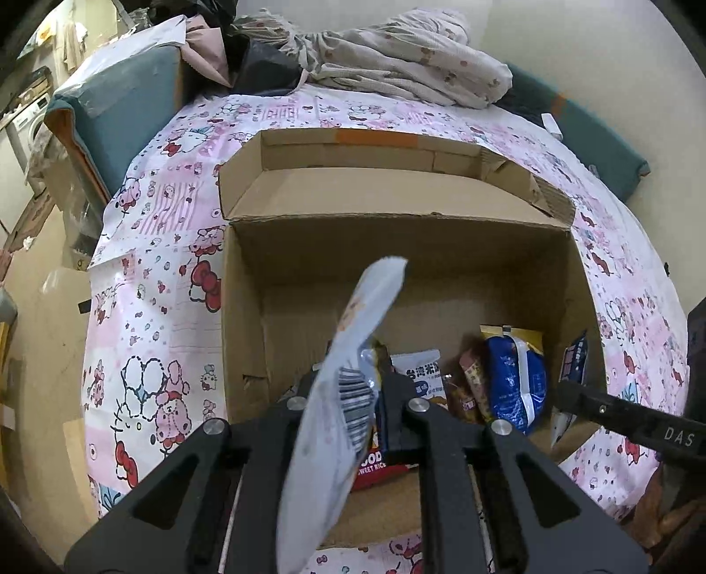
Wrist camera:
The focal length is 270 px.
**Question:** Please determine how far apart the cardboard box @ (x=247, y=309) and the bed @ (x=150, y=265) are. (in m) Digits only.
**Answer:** 0.191

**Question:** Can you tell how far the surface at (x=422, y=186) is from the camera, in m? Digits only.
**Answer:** 0.223

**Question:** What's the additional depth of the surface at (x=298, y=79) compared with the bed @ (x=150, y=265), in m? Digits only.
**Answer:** 0.401

